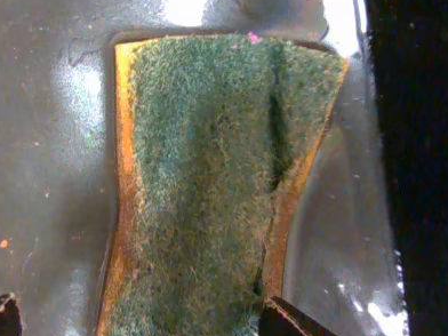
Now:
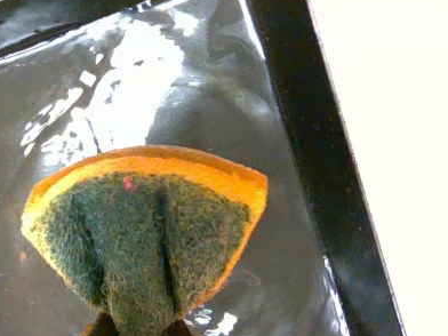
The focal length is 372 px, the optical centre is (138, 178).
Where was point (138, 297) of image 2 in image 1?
moved
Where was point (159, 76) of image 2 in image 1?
out of view
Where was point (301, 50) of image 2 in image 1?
out of view
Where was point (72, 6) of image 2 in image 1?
out of view
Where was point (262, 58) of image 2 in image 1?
out of view
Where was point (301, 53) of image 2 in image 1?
out of view
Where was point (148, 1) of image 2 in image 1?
out of view
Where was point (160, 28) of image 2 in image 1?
out of view
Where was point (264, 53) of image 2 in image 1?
out of view
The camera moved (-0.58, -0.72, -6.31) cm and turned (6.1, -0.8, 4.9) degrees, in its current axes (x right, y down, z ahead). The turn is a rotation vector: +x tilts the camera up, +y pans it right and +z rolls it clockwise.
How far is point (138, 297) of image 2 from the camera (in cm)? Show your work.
Same point in image 1: it moved, so can't triangulate
Depth by eye ≈ 7.4 cm
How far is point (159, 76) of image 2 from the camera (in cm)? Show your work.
Same point in image 1: out of view, so can't triangulate
Depth by eye ≈ 16.7 cm
